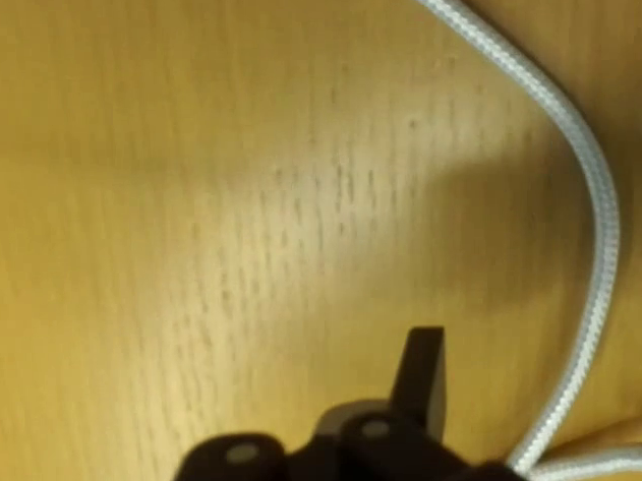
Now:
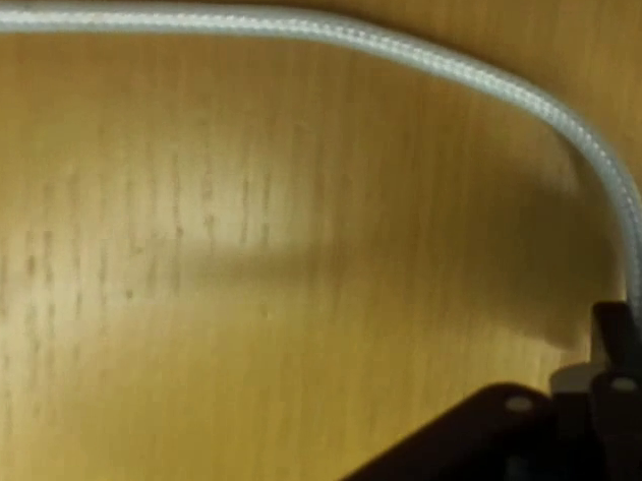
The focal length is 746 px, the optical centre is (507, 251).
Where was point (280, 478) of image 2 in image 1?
[545, 298]
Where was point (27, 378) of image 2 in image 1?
[334, 200]
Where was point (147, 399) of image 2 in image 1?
[429, 220]
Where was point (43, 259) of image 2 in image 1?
[343, 91]
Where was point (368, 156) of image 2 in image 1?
out of view
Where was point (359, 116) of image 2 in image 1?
out of view
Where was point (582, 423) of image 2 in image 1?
on the gripper
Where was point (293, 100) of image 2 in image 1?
out of view
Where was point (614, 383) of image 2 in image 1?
on the gripper
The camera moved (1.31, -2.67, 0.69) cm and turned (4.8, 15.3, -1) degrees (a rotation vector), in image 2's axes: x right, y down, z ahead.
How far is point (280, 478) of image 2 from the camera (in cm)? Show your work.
Match in image 1: (545, 298)
Lens distortion: small
With the camera's turn undone = (545, 298) rotated by (-4.8, -15.3, 1) degrees = (341, 362)
Disparity in y = 362 - 478 = -116 px
Pixels from centre = 362 - 251 = 111 px
Depth = (focal length * move down - pixels from centre * move ahead) / disparity = (746 * (-2.67) - 111 * 0.69) / (-116) = (-1991.82 - 76.59) / (-116) = -2068.41 / (-116) = 17.8 cm
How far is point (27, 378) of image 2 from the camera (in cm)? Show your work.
Match in image 1: (334, 200)
Lens distortion: small
With the camera's turn undone = (334, 200) rotated by (-4.8, -15.3, 1) degrees = (106, 256)
Disparity in y = 256 - 378 = -122 px
Pixels from centre = 256 - 251 = 5 px
Depth = (focal length * move down - pixels from centre * move ahead) / disparity = (746 * (-2.67) - 5 * 0.69) / (-122) = (-1991.82 - 3.45) / (-122) = -1995.27 / (-122) = 16.4 cm
